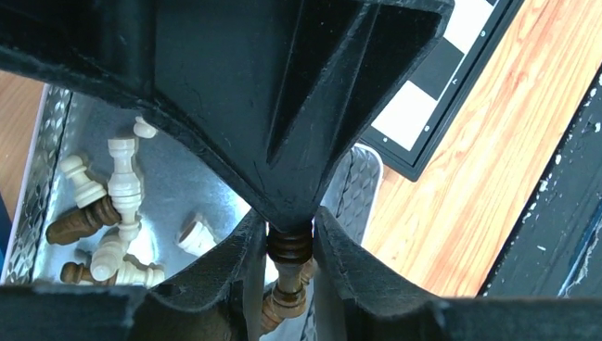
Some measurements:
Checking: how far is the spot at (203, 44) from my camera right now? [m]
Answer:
0.071
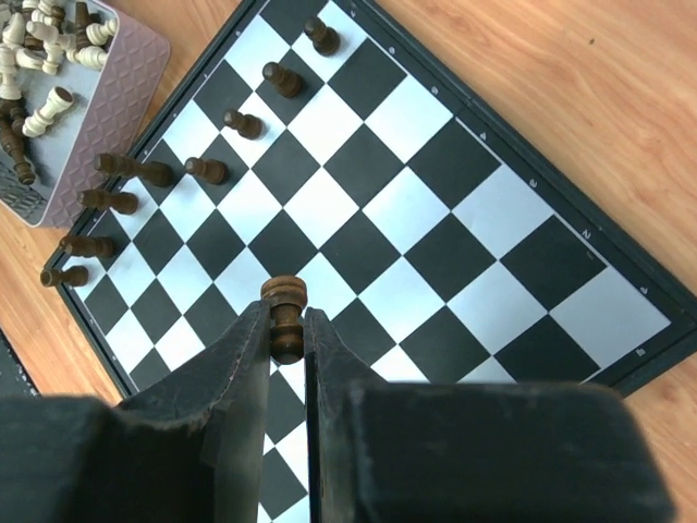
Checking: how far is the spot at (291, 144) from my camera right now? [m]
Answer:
0.289
